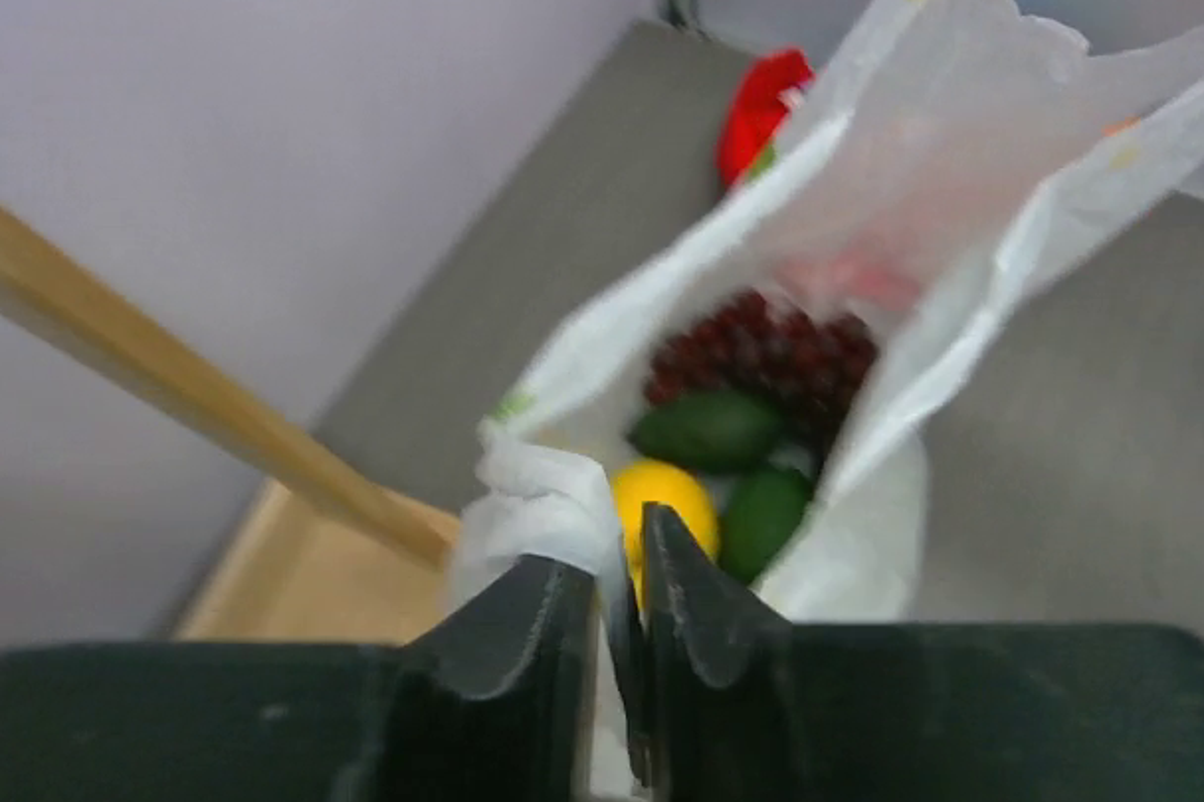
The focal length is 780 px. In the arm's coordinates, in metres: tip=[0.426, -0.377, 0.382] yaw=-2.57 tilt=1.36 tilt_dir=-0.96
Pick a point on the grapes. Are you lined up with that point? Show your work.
Grapes: at (763, 353)
Spot straight below the gripper: (722, 726)
Offset right in the picture: about 0.042 m
Offset up in the picture: about 0.213 m
Picture right, in the arm's axes = (cos(yaw), sin(yaw)) = (cos(-2.57), sin(-2.57)) = (-0.841, -0.541)
Picture up, in the arm's axes = (-sin(yaw), cos(yaw)) = (0.541, -0.841)
Move = offset right * picture right + offset up * picture up = 0.042 * (-0.841, -0.541) + 0.213 * (0.541, -0.841) = (0.080, -0.202) m
Goal = tip + move = (0.426, -0.377) + (0.080, -0.202) = (0.506, -0.579) m
Distance to move = sqrt(0.080^2 + (-0.202)^2) = 0.217 m
Lined up (within 0.02 m)? 0.217 >= 0.02, so no
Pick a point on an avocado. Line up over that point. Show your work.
Avocado: at (707, 428)
Spot straight below the gripper: (722, 726)
Offset right in the picture: about 0.004 m
Offset up in the picture: about 0.166 m
Picture right, in the arm's axes = (cos(yaw), sin(yaw)) = (cos(-2.57), sin(-2.57)) = (-0.841, -0.541)
Picture up, in the arm's axes = (-sin(yaw), cos(yaw)) = (0.541, -0.841)
Move = offset right * picture right + offset up * picture up = 0.004 * (-0.841, -0.541) + 0.166 * (0.541, -0.841) = (0.086, -0.142) m
Goal = tip + move = (0.426, -0.377) + (0.086, -0.142) = (0.512, -0.519) m
Distance to move = sqrt(0.086^2 + (-0.142)^2) = 0.166 m
Already lined up (within 0.02 m)? 0.166 >= 0.02, so no
